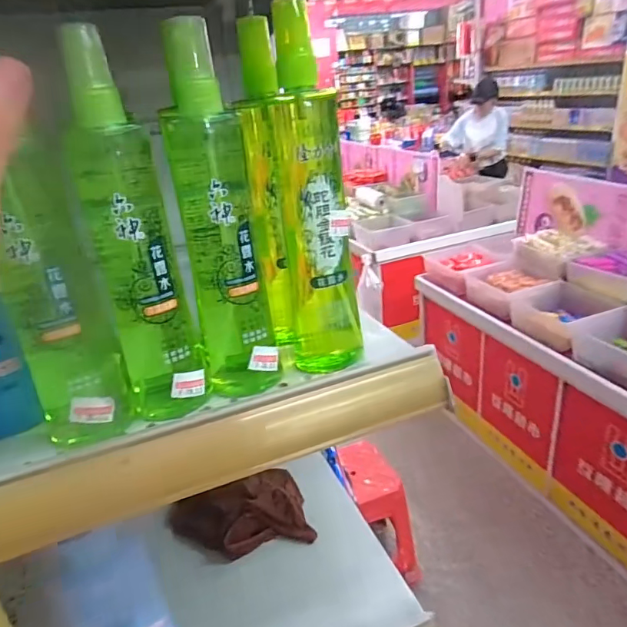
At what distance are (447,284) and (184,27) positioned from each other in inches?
87.95

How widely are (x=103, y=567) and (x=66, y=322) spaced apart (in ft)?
0.61

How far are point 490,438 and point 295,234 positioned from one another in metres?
2.34

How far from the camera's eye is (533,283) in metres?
2.24

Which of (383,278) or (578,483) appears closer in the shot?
(578,483)

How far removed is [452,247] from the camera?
260.3cm

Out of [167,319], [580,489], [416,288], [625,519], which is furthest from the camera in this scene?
[416,288]

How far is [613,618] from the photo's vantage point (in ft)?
5.51

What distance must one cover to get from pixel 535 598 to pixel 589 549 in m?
0.34

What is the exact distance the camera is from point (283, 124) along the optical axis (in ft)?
0.92

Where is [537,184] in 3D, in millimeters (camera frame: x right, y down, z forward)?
(1092, -631, 2378)

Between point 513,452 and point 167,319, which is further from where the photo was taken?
point 513,452

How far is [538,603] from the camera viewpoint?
175.1 centimetres

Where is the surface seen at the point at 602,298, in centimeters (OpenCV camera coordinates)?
(126.1, -6.6, 213.1)

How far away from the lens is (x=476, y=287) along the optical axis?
2195 millimetres

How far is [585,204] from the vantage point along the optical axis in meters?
2.25

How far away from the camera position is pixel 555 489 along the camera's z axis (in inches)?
80.54

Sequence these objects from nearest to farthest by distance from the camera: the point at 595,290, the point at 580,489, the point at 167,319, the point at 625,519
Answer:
the point at 167,319 → the point at 625,519 → the point at 580,489 → the point at 595,290

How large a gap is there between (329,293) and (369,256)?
2.68 meters

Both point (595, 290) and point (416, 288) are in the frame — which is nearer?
point (595, 290)

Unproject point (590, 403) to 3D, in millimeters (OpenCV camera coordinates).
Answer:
(987, 322, 1738)

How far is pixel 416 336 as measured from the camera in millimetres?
2764

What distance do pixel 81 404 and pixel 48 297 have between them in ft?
0.21
